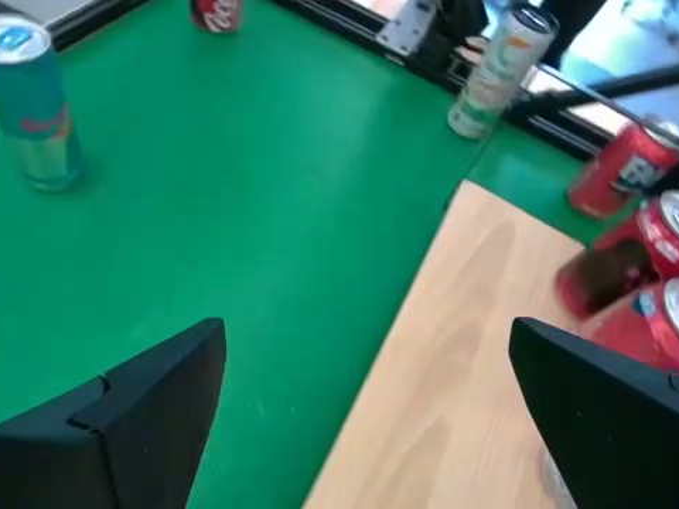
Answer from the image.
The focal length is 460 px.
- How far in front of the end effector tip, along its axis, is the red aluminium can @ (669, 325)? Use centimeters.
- about 15.2 cm
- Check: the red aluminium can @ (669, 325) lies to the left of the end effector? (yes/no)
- no
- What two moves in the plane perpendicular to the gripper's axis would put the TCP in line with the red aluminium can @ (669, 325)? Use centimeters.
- right by 20.0 cm, down by 7.9 cm
